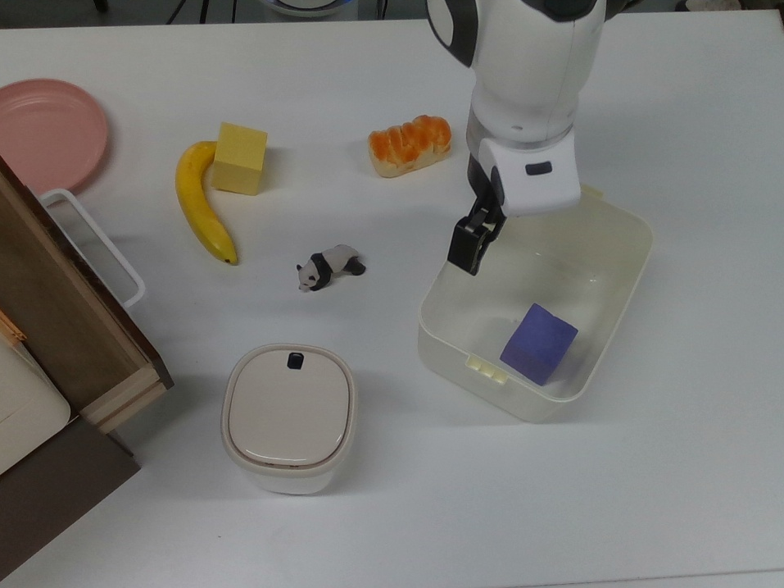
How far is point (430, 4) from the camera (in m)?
0.616
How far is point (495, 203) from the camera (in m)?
0.685
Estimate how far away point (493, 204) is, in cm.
68.7
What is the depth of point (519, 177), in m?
0.599
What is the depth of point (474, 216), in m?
0.703
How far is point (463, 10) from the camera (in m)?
0.558
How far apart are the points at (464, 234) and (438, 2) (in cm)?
21.3
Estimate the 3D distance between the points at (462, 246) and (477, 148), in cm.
11.2
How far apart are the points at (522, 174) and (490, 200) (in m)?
0.087
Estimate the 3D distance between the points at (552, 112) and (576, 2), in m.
0.093
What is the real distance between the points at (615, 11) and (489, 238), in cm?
23.3
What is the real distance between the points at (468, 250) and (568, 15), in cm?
26.4
